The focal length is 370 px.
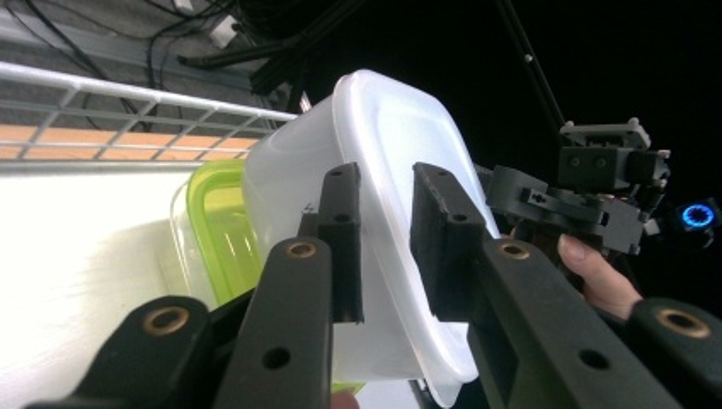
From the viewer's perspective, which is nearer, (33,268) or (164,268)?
(33,268)

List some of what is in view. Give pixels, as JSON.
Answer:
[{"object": "green container", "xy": [217, 230]}, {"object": "white container", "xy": [382, 154]}]

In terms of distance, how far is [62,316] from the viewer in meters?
0.131

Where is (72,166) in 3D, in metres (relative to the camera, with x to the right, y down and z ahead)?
(-0.118, -0.016, 0.151)

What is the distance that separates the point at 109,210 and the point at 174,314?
4.87 inches

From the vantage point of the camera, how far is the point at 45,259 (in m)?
0.133

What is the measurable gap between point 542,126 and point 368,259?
51.68 inches

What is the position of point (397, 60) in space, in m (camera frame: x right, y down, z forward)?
(0.139, -0.520, 1.337)

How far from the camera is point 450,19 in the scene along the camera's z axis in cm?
121.8

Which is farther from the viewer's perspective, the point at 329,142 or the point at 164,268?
the point at 164,268

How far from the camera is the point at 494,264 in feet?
0.219

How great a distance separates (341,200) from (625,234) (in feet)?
0.705

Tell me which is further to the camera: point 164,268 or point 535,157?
point 535,157

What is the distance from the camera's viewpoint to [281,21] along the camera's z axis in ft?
4.797

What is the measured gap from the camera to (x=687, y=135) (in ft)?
3.474

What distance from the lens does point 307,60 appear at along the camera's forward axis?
1.430 m

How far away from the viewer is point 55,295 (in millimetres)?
131

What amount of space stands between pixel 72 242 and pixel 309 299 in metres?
0.130
